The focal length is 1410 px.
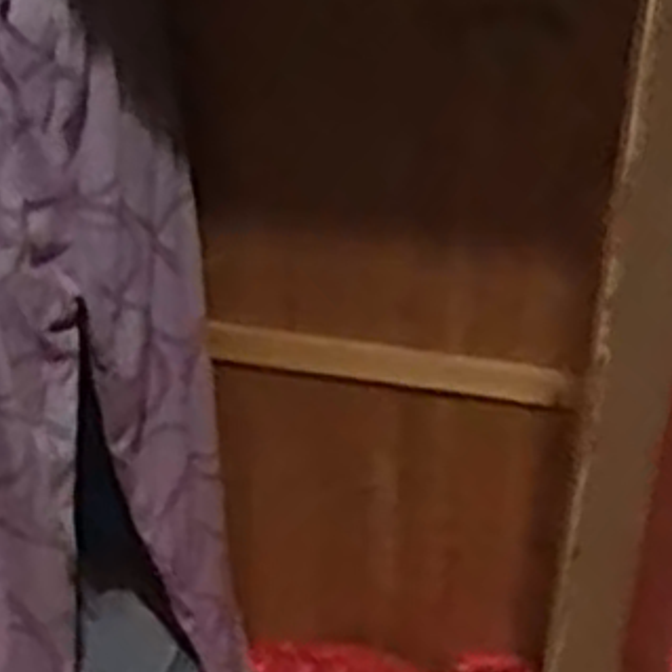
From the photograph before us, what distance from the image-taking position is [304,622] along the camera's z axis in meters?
1.583

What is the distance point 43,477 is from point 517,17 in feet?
2.002

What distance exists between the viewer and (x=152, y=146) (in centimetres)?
126.2

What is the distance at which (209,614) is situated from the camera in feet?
5.049

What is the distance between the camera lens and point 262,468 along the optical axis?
152.0cm

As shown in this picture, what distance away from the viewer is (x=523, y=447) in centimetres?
153.6

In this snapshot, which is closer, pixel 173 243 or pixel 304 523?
pixel 173 243

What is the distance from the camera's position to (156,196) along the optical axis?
127.0 centimetres

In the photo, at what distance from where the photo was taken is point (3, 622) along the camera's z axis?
1.168 meters

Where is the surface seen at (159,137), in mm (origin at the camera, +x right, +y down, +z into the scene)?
(-157, -175, 1273)

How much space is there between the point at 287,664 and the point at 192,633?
0.382 ft

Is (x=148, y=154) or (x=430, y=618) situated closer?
(x=148, y=154)

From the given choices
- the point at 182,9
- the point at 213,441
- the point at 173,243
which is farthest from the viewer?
the point at 213,441

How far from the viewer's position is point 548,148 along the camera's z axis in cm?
139.7

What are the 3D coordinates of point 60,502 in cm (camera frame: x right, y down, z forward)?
(-23.6, 14.3, 120.6)

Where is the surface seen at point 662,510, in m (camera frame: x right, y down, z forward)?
(0.105, 0.056, 0.445)

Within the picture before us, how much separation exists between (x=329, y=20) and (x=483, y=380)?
0.433m

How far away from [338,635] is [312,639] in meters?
0.032

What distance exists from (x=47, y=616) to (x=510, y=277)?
22.78 inches

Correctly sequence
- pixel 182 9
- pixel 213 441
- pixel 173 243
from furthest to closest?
pixel 213 441 > pixel 173 243 > pixel 182 9

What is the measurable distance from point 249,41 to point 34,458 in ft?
1.315

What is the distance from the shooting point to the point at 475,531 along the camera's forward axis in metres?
1.566

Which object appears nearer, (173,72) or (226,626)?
(173,72)
